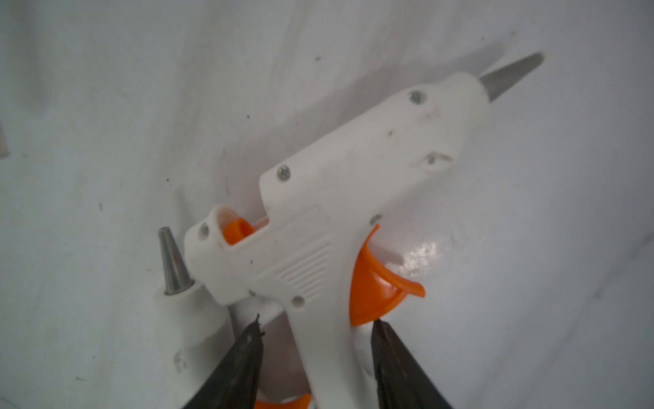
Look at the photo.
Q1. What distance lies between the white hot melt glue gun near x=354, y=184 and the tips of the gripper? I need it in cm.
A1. My estimate: 6.3 cm.

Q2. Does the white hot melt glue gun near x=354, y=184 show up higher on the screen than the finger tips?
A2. Yes.

